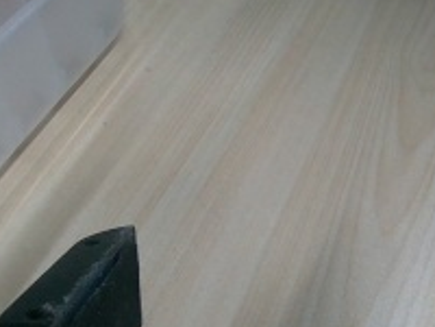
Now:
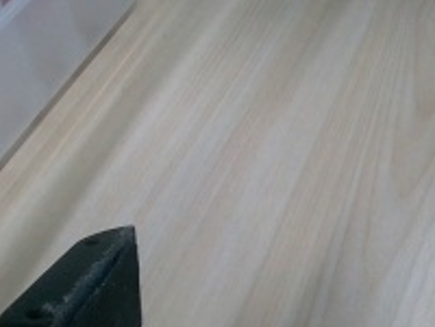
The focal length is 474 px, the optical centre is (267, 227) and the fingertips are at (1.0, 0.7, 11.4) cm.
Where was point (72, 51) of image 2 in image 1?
[52, 85]
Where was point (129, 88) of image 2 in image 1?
[110, 122]
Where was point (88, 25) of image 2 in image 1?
[69, 59]
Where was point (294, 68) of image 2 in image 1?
[278, 102]
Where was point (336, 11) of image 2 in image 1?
[320, 45]
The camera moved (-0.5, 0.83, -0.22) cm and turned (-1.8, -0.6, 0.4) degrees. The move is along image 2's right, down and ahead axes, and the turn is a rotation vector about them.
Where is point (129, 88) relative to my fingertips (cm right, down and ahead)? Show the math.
Match in image 1: (110, 122)
Lens distortion: small
Corrected for the turn = (110, 122) rotated by (1.8, 0.6, -0.4) degrees = (114, 108)
Disparity in y = 108 - 88 = 20 px
Pixels from centre = 108 - 227 = -119 px
Depth = (focal length * move down - pixels from centre * move ahead) / disparity = (474 * 0.83 - (-119) * (-0.22)) / 20 = (393.42 - 26.18) / 20 = 367.24 / 20 = 18.4 cm
Right of the camera = (x - centre x) * depth / focal length = (129 - 267) * 18.4 / 474 = -5.4 cm
Down from the camera = (y - centre y) * depth / focal length = (88 - 227) * 18.4 / 474 = -5.4 cm
Offset = (right, down, depth) - fingertips = (-5.4, -5.4, 18.4) - (1.0, 0.7, 11.4) = (-6.4, -6.1, 7.0) cm
Would the fingertips close on that exact spot? no
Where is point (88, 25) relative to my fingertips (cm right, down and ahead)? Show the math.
Match in image 1: (69, 59)
Lens distortion: small, but the shift is too small to rely on once the turn is undone
Estimated depth ~ 17.0 cm
Right of the camera = (x - centre x) * depth / focal length = (88 - 267) * 17.0 / 474 = -6.4 cm
Down from the camera = (y - centre y) * depth / focal length = (25 - 227) * 17.0 / 474 = -7.2 cm
Offset = (right, down, depth) - fingertips = (-6.4, -7.2, 17.0) - (1.0, 0.7, 11.4) = (-7.4, -7.9, 5.6) cm
Would the fingertips close on that exact spot? no
